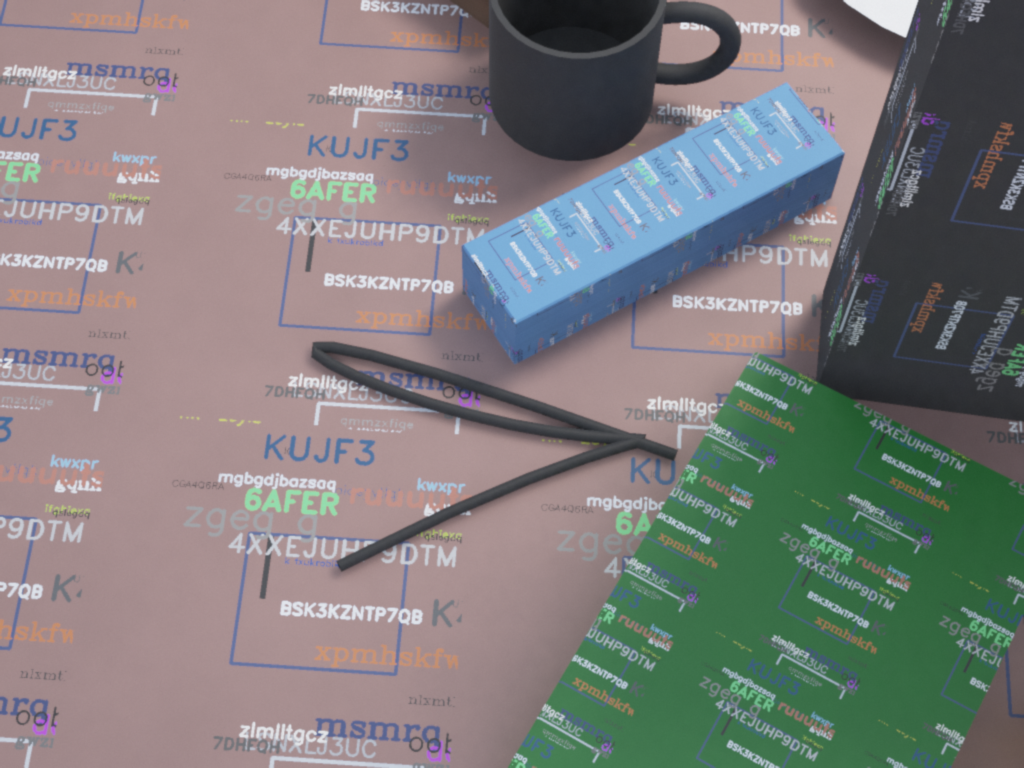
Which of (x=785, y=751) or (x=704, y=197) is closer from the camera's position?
(x=785, y=751)

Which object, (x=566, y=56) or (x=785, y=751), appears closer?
(x=785, y=751)

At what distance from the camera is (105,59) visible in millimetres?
862

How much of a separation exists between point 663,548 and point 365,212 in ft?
0.730

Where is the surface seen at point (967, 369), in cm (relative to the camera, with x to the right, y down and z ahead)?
(19.0, -0.6, 74.3)

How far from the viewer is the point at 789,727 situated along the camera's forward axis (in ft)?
2.235

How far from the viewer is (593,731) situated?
2.230ft

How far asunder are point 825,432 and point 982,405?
0.079m

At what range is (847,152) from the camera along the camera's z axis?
2.760 ft

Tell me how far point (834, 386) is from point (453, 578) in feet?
0.609

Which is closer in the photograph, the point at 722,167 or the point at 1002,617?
the point at 1002,617

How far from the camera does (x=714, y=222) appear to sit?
0.780 metres

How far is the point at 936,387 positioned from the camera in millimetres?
760

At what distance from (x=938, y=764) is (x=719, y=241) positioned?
0.252 meters

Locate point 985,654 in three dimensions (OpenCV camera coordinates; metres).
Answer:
(0.185, 0.106, 0.695)

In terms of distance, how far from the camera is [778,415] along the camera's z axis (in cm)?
74.2

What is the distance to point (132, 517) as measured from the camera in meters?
0.752
